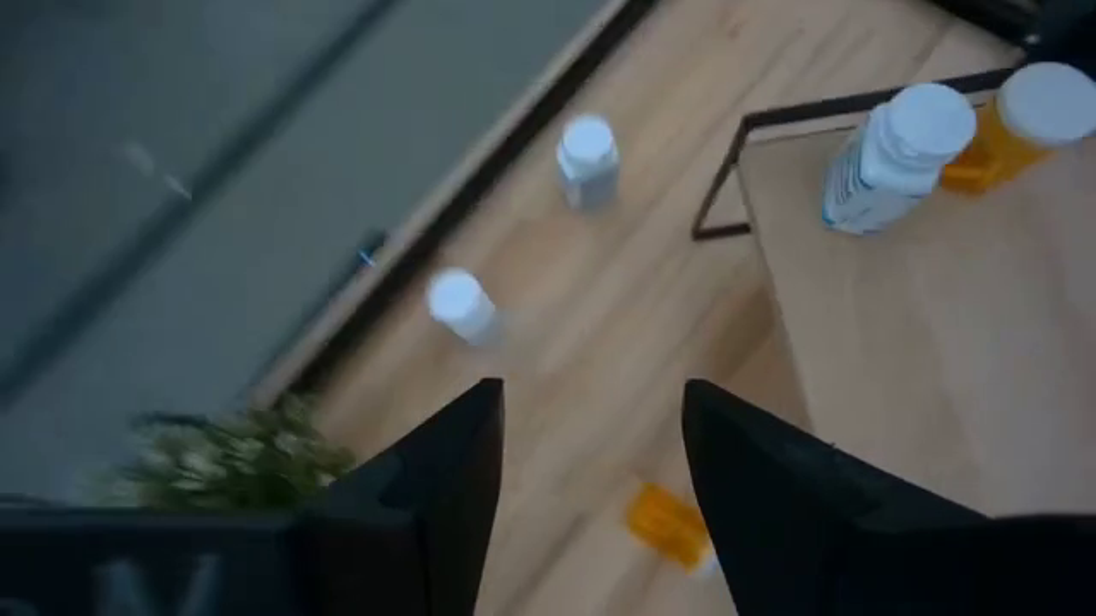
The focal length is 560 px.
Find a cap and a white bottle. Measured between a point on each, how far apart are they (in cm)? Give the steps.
Cap: at (1048, 93), depth ≈ 27.7 cm
White bottle: at (915, 136), depth ≈ 25.6 cm
Gap across the image ≈ 8.5 cm
Depth gap = 27.7 − 25.6 = 2.1 cm
Straight-line distance = √(gap across the image² + depth gap²) = √(8.5² + 2.1²) = 8.8 cm
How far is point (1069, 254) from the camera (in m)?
0.321
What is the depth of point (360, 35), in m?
1.616
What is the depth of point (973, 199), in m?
0.333
